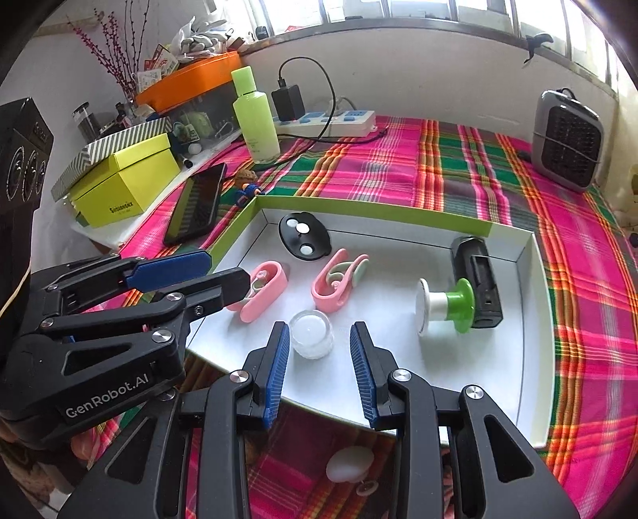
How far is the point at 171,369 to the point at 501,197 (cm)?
Straight line: 30 centimeters.

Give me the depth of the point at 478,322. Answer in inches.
That's 5 inches.

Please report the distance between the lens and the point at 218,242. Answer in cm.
The point at 218,242 sits about 18 centimeters away.

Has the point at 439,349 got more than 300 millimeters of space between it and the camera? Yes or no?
No

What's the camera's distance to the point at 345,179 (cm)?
Roughly 27 centimeters from the viewpoint.

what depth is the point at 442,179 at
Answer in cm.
It's about 23 centimeters away.

